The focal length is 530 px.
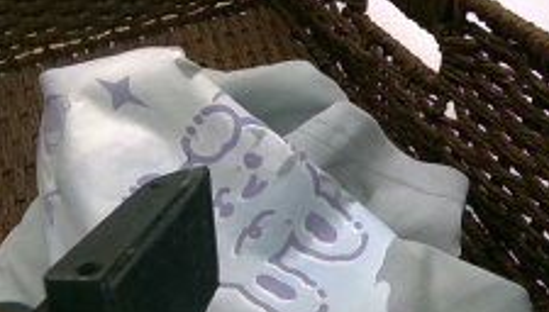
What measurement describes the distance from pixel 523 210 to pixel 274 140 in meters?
0.120

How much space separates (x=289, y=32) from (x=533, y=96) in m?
0.237

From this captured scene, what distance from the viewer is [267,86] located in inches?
7.54

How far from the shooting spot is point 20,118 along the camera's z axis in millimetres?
357

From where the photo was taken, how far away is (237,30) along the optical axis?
414 millimetres

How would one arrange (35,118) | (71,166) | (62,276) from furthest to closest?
(35,118) > (71,166) > (62,276)

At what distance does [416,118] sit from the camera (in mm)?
269

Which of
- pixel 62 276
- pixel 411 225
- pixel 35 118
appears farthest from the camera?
pixel 35 118

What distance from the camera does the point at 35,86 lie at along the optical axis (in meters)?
0.379

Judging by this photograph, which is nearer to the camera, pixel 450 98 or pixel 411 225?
pixel 411 225

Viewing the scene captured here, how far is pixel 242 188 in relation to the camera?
0.173 m

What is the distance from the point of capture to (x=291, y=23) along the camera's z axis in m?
0.411

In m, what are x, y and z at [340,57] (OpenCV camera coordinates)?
(0.045, -0.066, 0.351)

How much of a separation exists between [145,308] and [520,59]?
7.15 inches

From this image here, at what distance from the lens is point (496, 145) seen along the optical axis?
222 mm

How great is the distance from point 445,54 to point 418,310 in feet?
0.424

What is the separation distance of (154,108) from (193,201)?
0.087 m

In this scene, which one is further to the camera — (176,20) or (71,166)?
(176,20)

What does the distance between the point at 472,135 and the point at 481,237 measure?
0.053 meters

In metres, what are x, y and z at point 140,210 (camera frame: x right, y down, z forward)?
(-0.020, 0.008, 0.085)

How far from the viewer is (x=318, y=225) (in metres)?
0.178

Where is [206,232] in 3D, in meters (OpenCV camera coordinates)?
(-0.012, 0.014, 0.098)
